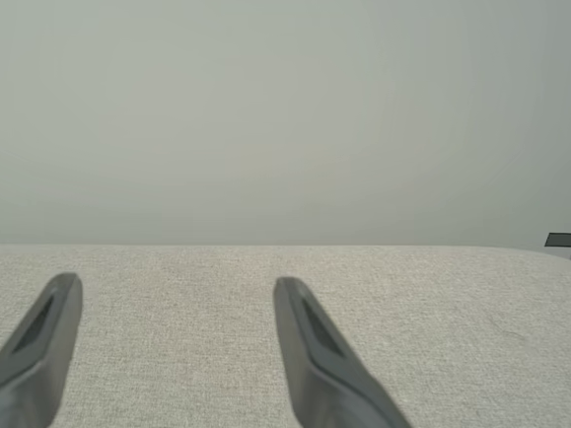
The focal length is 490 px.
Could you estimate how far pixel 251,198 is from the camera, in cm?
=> Roughly 66.7 centimeters from the viewpoint.
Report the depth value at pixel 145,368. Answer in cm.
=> The camera is 30.0 centimeters from pixel 145,368.
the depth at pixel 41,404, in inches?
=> It's 2.9 inches away.
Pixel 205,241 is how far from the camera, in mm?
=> Roughly 694 millimeters from the viewpoint.
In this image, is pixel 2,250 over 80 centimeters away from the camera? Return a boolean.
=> False
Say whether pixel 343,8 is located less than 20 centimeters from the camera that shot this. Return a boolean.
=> False
